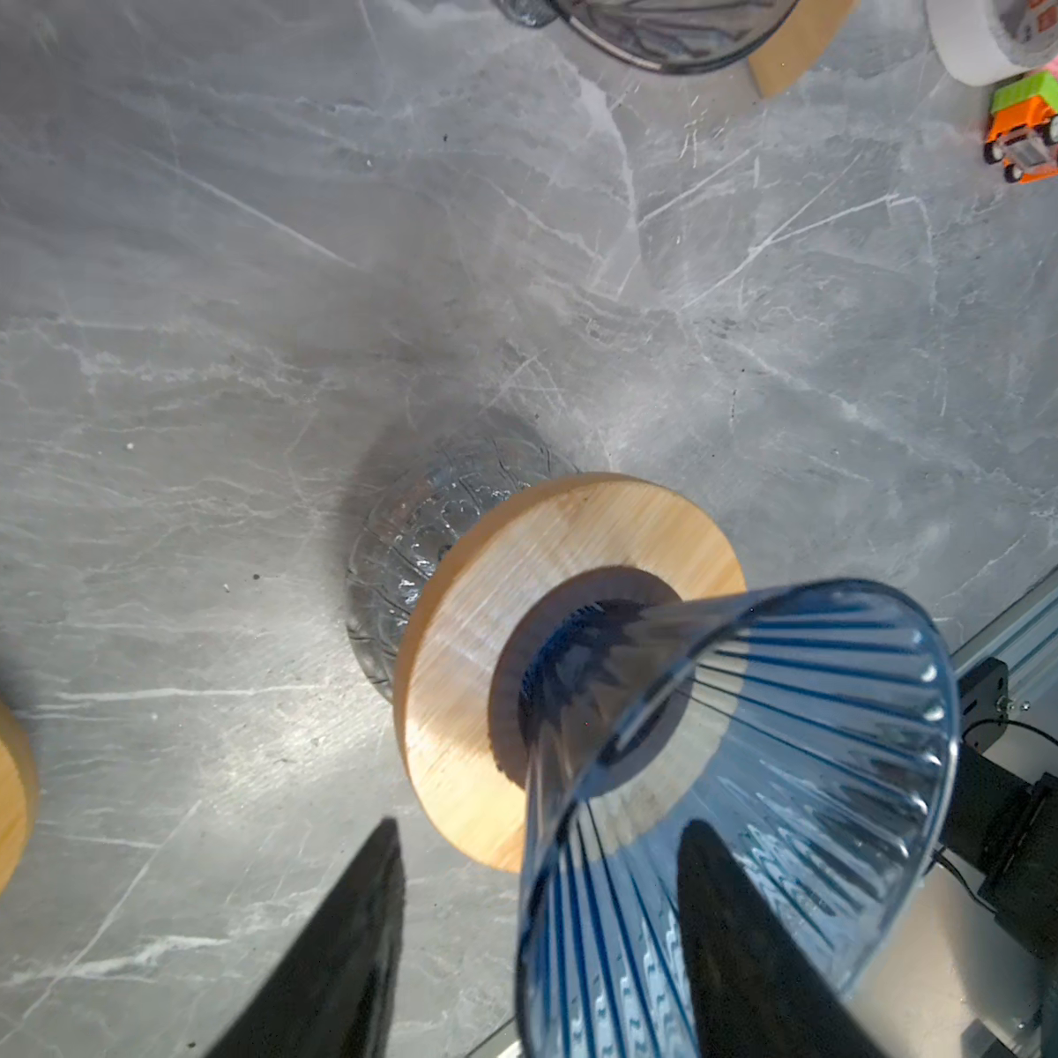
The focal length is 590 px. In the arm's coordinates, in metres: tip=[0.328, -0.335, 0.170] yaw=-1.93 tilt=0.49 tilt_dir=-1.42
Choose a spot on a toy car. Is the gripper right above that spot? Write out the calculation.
Toy car: at (1038, 145)
Where the gripper would land: (452, 713)
Error right in the picture: about 0.342 m
Error up in the picture: about 0.175 m
Picture right, in the arm's axes = (cos(yaw), sin(yaw)) = (cos(-1.93), sin(-1.93)) = (-0.352, -0.936)
Picture up, in the arm's axes = (-sin(yaw), cos(yaw)) = (0.936, -0.352)
Move = error right * picture right + error up * picture up = 0.342 * (-0.352, -0.936) + 0.175 * (0.936, -0.352) = (0.043, -0.382) m
Target = tip + move = (0.328, -0.335) + (0.043, -0.382) = (0.371, -0.717) m
Distance to move = sqrt(0.043^2 + (-0.382)^2) = 0.384 m
Lined up (within 0.02 m)? 0.384 >= 0.02, so no
